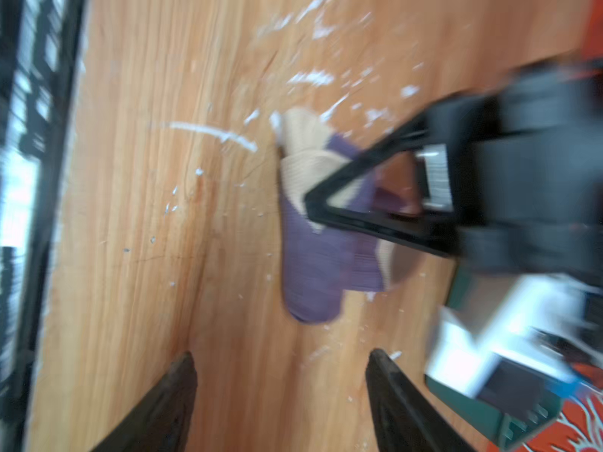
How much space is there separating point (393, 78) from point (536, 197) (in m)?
0.17

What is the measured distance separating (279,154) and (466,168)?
0.336 feet

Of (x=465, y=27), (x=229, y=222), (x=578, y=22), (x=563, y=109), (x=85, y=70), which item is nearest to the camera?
(x=563, y=109)

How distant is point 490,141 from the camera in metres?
0.09

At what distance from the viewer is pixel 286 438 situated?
0.695ft

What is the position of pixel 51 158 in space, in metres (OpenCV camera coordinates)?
(-0.109, -0.028, 0.102)

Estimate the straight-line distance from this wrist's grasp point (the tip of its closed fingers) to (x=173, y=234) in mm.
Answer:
84

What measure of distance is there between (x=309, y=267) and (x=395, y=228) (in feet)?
0.21

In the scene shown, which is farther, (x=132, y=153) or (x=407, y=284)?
(x=407, y=284)

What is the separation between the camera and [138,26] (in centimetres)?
10.9

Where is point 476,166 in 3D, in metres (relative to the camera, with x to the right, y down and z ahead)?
(0.063, -0.020, 0.096)

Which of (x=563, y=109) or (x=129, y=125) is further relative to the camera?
(x=129, y=125)

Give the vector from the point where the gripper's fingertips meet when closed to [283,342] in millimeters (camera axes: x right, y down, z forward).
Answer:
(-6, 34, 97)

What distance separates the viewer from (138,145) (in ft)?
0.38

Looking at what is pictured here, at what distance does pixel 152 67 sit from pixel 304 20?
0.10 m

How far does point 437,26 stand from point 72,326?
1.142 ft

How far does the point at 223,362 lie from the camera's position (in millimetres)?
165

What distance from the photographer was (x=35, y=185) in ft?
0.33

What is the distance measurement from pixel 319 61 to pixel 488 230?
142 mm

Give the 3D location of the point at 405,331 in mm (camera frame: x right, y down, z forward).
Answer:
(116, 111, 298)

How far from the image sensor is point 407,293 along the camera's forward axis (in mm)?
287

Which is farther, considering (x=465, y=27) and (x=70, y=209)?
(x=465, y=27)

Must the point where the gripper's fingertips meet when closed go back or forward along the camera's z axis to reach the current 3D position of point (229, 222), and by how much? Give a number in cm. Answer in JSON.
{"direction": "forward", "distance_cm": 5.6}

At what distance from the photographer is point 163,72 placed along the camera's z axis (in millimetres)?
118

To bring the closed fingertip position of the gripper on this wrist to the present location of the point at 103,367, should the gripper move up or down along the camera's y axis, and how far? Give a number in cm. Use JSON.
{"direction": "down", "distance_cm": 2.1}

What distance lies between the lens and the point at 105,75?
105mm

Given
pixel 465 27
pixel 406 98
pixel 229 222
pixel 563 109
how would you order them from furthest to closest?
1. pixel 465 27
2. pixel 406 98
3. pixel 229 222
4. pixel 563 109
